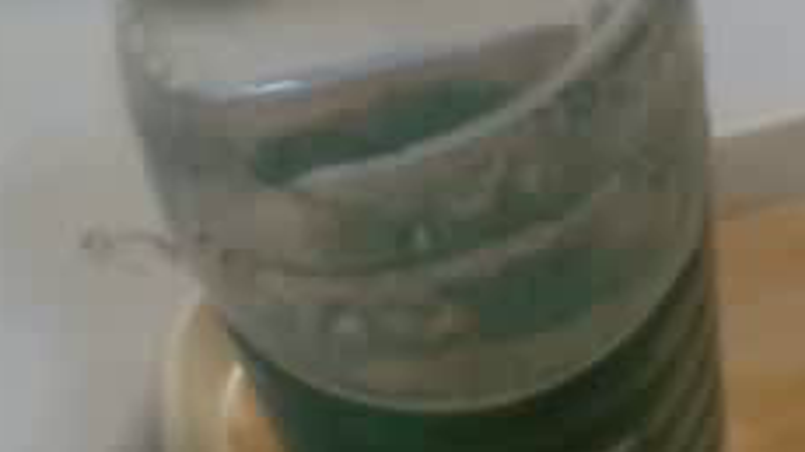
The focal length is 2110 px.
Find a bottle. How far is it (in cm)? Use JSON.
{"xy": [411, 40], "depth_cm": 19.0}
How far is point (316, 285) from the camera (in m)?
0.211
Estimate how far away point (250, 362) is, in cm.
23.4
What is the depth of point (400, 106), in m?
0.194
